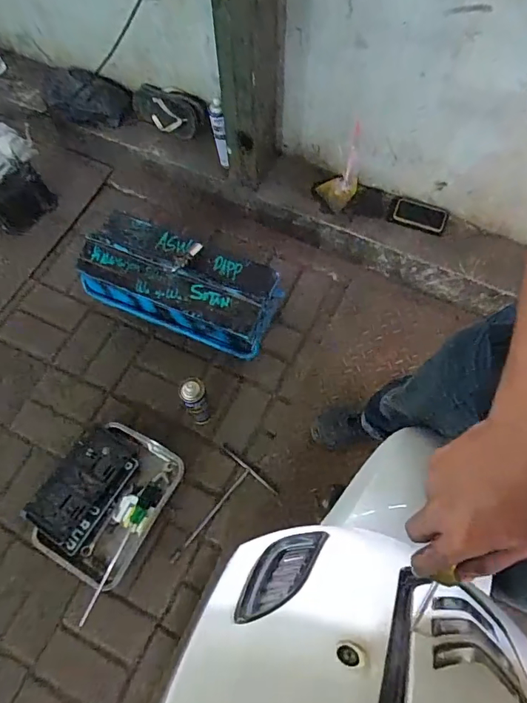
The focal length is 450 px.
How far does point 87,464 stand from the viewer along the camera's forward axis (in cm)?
118.3

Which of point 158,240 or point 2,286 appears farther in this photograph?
point 2,286

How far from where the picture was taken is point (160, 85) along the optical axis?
1478mm

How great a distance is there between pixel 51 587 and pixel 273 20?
1.44 meters

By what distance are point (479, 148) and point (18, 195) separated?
4.445ft

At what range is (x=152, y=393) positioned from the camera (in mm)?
1270

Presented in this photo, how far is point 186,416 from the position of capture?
48.88 inches

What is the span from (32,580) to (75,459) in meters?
0.29

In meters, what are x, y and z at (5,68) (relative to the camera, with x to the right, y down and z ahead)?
(-0.934, -1.025, 1.625)

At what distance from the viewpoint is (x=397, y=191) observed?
1330mm

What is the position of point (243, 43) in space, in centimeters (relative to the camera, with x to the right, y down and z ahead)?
(-4.7, -74.0, 107.8)

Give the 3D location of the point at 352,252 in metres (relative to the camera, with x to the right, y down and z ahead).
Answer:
(0.278, -0.308, 1.400)

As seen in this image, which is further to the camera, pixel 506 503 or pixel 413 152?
pixel 413 152

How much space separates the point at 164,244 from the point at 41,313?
1.639 feet

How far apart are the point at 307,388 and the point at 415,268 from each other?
1.608 ft

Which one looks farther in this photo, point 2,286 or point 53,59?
point 53,59

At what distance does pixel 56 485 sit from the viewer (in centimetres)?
116.9

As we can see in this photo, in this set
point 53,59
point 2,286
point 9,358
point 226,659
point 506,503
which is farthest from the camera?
point 53,59

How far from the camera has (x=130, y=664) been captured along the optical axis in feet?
3.38

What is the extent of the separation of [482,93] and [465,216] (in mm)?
351

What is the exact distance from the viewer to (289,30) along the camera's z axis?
1039 mm

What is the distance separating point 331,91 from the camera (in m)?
1.19

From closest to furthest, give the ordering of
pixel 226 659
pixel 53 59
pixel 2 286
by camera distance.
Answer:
pixel 226 659 → pixel 2 286 → pixel 53 59
